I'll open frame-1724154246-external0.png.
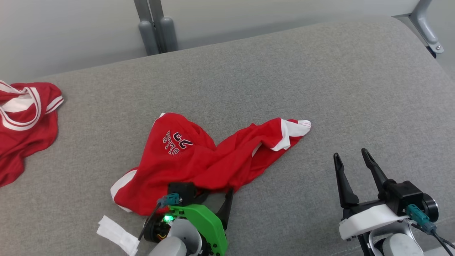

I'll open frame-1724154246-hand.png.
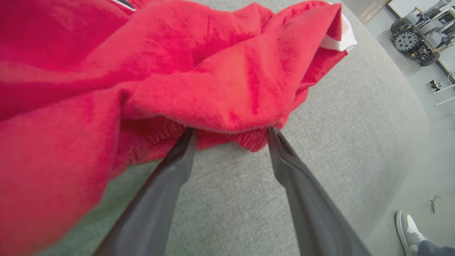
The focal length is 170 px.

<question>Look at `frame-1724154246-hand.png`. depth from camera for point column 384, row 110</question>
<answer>approx. 9.7 inches</answer>
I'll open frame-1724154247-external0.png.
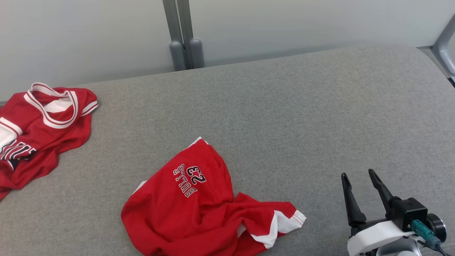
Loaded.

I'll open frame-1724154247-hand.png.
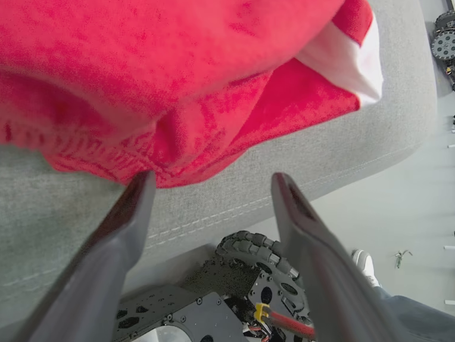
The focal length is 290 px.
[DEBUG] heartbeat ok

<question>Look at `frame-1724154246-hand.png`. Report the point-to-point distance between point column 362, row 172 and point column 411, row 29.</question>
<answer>approx. 107.7 inches</answer>
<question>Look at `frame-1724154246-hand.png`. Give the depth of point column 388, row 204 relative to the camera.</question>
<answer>approx. 7.5 inches</answer>
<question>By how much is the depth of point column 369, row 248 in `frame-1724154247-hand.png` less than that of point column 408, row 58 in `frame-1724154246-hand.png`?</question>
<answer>34.6 inches</answer>
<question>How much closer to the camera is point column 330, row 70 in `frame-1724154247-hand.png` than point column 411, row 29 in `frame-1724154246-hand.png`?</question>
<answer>65.6 inches</answer>
